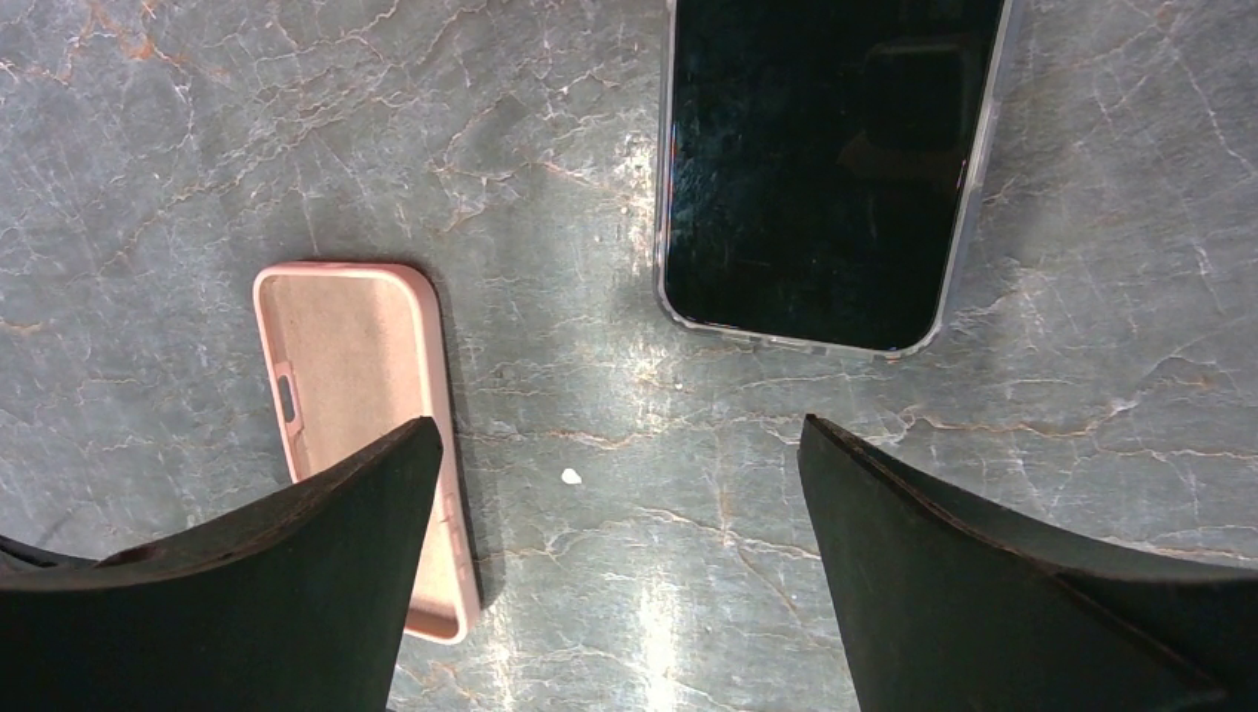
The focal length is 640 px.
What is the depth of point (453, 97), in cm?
19.0
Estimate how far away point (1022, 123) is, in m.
0.14
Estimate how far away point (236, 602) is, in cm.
7.1
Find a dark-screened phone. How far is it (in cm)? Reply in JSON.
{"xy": [831, 163], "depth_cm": 15.0}
